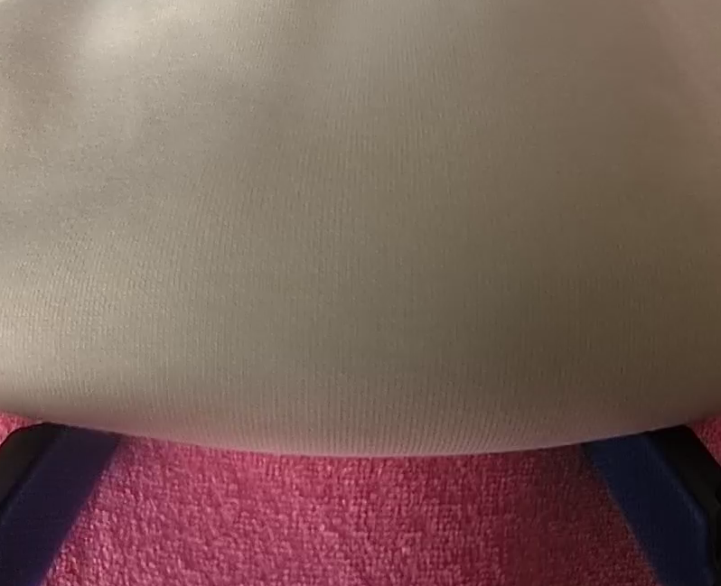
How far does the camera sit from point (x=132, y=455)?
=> Around 95 mm.
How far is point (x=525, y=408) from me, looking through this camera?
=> Around 72 mm.
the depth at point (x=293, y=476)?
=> Around 95 mm.
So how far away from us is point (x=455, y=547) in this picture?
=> Around 89 mm.
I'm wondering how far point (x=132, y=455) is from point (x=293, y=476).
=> Around 30 mm.
